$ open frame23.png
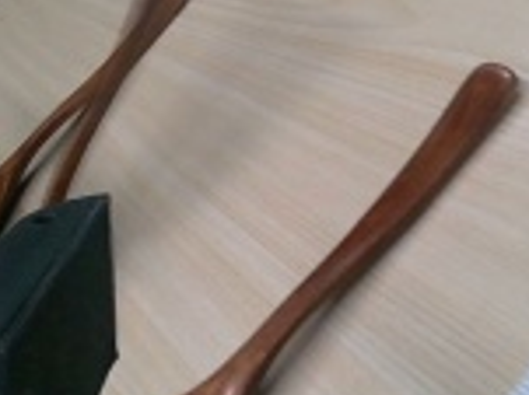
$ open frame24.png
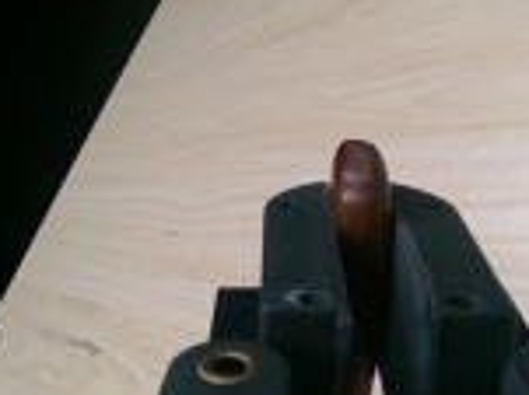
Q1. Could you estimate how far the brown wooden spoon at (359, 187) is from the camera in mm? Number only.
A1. 97

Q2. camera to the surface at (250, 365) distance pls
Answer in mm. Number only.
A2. 70

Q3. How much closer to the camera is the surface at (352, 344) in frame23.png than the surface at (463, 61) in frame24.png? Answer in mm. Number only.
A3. 147

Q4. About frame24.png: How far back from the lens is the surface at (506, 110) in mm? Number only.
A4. 304

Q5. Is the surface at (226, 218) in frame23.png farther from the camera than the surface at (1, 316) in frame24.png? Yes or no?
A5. no

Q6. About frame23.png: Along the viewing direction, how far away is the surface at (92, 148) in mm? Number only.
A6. 326

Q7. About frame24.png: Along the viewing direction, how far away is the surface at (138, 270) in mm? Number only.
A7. 471

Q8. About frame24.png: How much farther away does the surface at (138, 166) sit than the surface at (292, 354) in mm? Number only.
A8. 478

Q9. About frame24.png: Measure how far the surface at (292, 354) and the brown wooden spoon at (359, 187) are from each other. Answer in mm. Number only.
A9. 29

